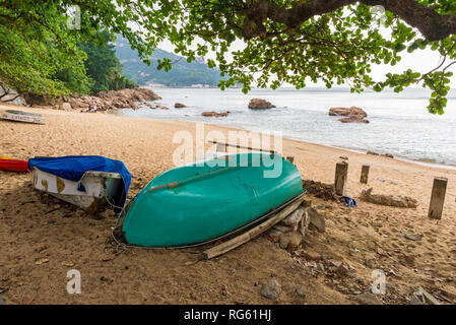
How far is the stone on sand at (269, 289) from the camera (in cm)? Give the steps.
Edge pixels: (260, 290), (281, 290)
Actual size ~ 25.6 cm
Size in the image = 281 - 260 = 21 px
Focal length ~ 240 px
Distance = focal length * actual size / size in the image = 240 * 25.6 / 21 = 292.6 cm
